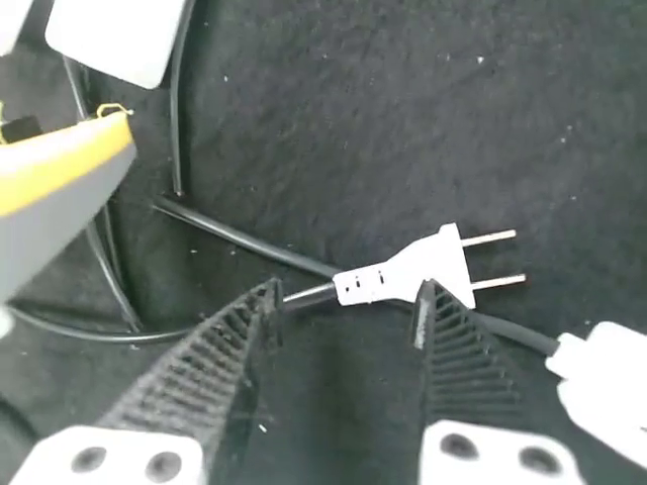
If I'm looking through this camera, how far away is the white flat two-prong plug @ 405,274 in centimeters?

about 13.9 centimetres

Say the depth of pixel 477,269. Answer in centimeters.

about 13.9 centimetres

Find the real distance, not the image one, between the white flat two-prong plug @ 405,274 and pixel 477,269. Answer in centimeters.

about 2.2 centimetres

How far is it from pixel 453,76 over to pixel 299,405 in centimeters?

about 11.5 centimetres

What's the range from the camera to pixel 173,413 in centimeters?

about 8.6 centimetres

